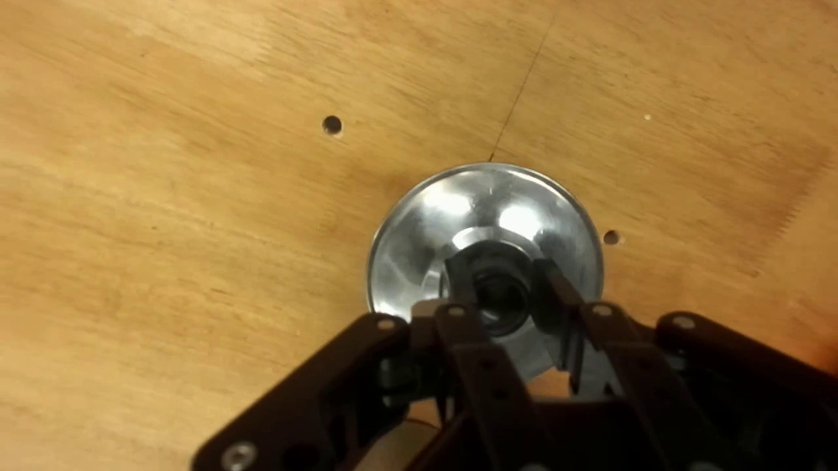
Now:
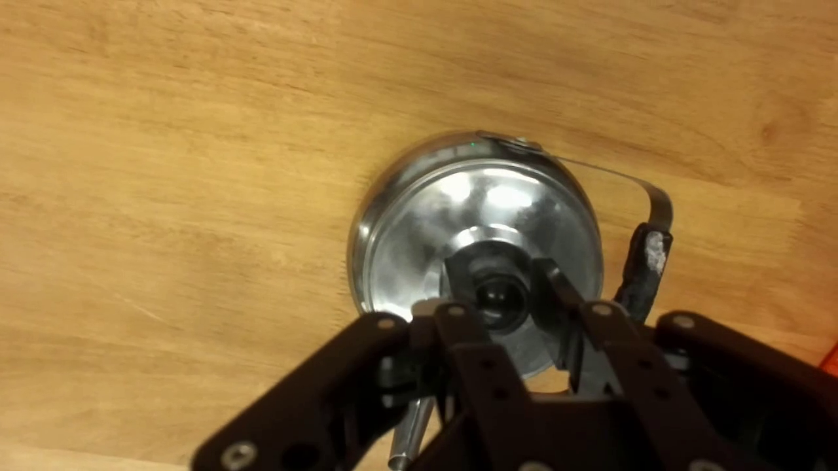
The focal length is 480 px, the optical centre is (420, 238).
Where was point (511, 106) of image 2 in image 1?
hidden
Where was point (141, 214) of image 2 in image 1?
[118, 428]
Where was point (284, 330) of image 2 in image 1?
out of view
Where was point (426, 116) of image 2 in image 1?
hidden
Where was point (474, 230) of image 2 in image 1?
moved
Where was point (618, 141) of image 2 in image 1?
hidden
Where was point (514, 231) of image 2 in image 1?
moved
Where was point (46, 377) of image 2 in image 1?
out of view
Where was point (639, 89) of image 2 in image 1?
hidden
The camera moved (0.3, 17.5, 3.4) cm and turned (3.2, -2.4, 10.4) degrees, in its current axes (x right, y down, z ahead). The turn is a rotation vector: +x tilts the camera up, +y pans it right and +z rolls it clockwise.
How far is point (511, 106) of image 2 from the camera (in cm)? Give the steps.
Same point in image 1: hidden, so can't triangulate
Depth: about 24.8 cm
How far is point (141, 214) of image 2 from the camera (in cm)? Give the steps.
Same point in image 1: (118, 428)
Lens distortion: small
Corrected for the turn = (118, 428) rotated by (-3.2, 2.4, -10.4) degrees = (179, 505)
Disparity in y = 505 - 214 = 291 px
Pixels from centre = 505 - 238 = 267 px
Depth = (focal length * move down - pixels from centre * move ahead) / disparity = (480 * 17.5 - 267 * 3.4) / 291 = (8400 - 907.8) / 291 = 7492.2 / 291 = 25.7 cm
